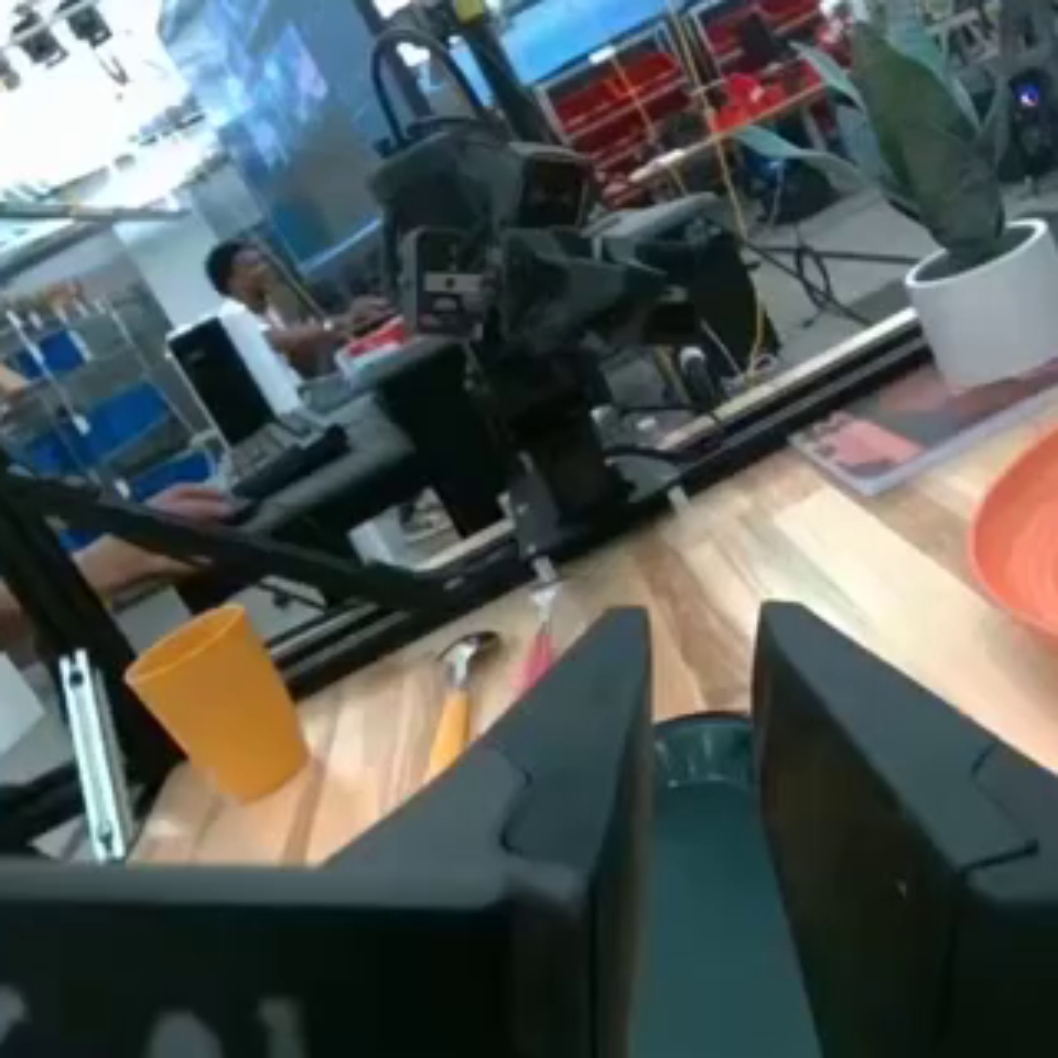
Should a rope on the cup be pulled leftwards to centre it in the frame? no
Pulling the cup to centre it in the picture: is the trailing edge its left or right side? left
